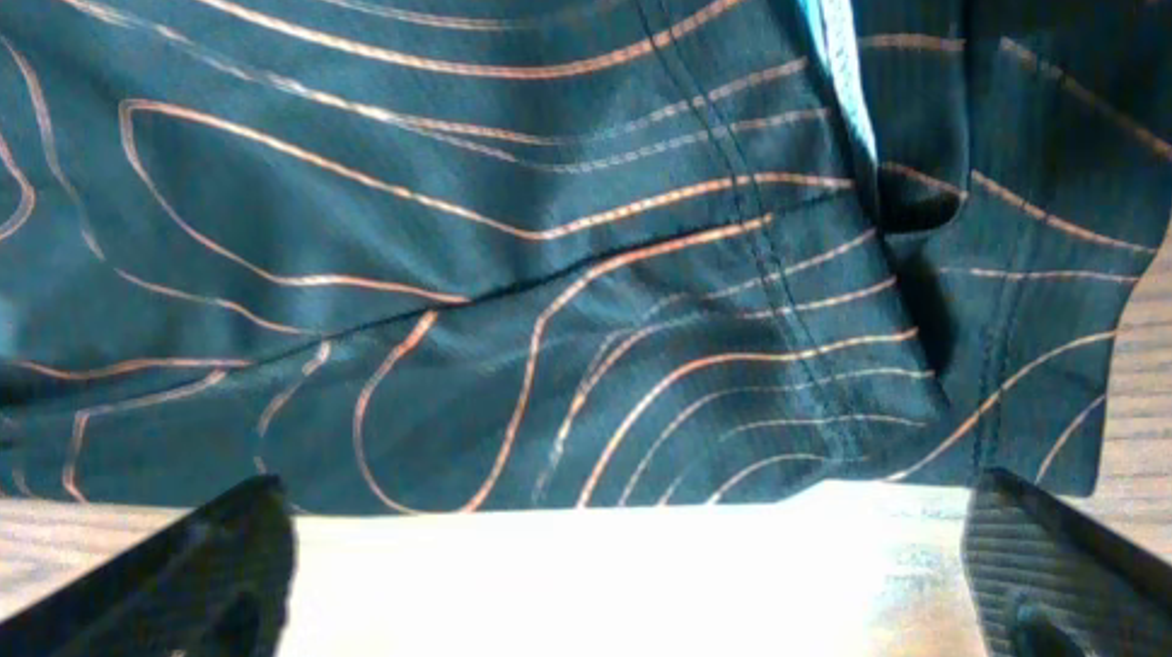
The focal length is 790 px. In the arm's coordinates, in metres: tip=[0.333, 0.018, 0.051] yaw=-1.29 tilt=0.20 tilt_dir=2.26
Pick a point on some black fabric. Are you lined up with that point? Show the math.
Black fabric: pixel (366, 196)
Going straight down, the gripper lands at: (677, 314)
Gap right in the image ≈ -0.057 m
Gap up in the image ≈ 0.016 m
Image right, in the arm's axes = (cos(yaw), sin(yaw)) = (cos(-1.29), sin(-1.29)) = (0.277, -0.961)
Image up, in the arm's axes = (-sin(yaw), cos(yaw)) = (0.961, 0.277)
Move = gap right × image right + gap up × image up = -0.057 × (0.277, -0.961) + 0.016 × (0.961, 0.277) = (0.000, 0.059) m
Goal = tip + move = (0.333, 0.018) + (0.000, 0.059) = (0.333, 0.077) m
Distance to move = √(0.000² + 0.059²) = 0.059 m
Lined up (within 0.02 m)? 0.059 ≥ 0.02, so no
